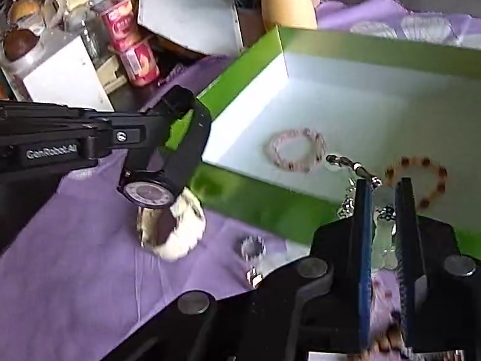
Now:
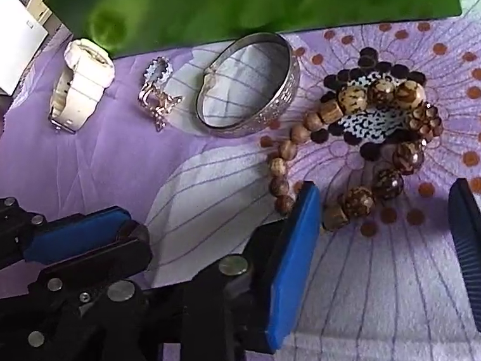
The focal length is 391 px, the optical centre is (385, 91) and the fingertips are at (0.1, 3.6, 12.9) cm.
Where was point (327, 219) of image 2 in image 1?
out of view
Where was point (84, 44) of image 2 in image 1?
[184, 194]
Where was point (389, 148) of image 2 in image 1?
out of view
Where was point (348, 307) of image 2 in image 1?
out of view
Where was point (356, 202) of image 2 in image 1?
out of view
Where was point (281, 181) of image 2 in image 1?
out of view
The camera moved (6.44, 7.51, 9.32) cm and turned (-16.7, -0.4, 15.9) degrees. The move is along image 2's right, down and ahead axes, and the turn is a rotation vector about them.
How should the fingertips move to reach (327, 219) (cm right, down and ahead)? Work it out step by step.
In image 1: out of view, so can't triangulate
Depth by eye ≈ 13.1 cm
Right of the camera ≈ -2.1 cm
Down from the camera ≈ 4.5 cm
From the fingertips = (right, down, depth) - fingertips = (-2.1, 4.5, 13.1) - (0.1, 3.6, 12.9) = (-2.2, 0.9, 0.2) cm
Is that point where the fingertips would close? maybe
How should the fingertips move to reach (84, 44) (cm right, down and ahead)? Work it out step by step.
In image 1: (184, 194)
Lens distortion: too large to triangulate
Depth by eye ≈ 21.1 cm
Right of the camera ≈ -21.0 cm
Down from the camera ≈ -3.3 cm
From the fingertips = (right, down, depth) - fingertips = (-21.0, -3.3, 21.1) - (0.1, 3.6, 12.9) = (-21.1, -6.9, 8.2) cm
Is that point where the fingertips would close? no
